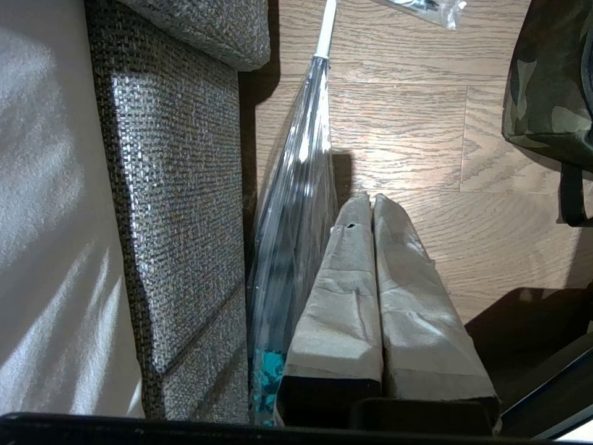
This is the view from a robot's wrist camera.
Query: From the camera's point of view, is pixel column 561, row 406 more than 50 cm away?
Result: nope
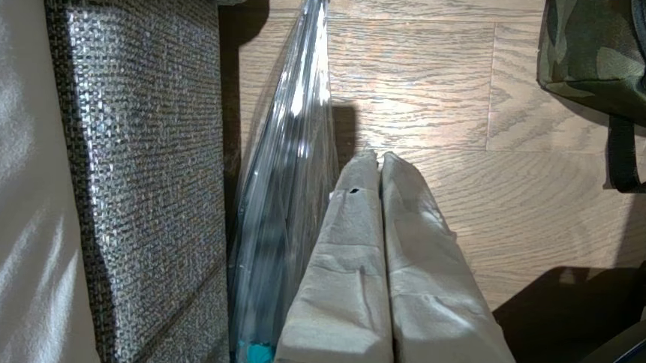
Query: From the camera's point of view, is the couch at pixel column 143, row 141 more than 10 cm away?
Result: yep
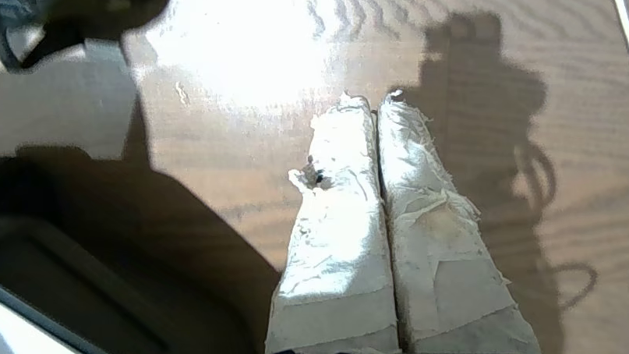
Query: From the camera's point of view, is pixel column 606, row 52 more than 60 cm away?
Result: nope
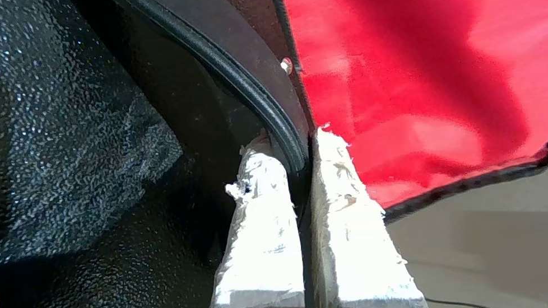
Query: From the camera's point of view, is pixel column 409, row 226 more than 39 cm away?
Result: yep
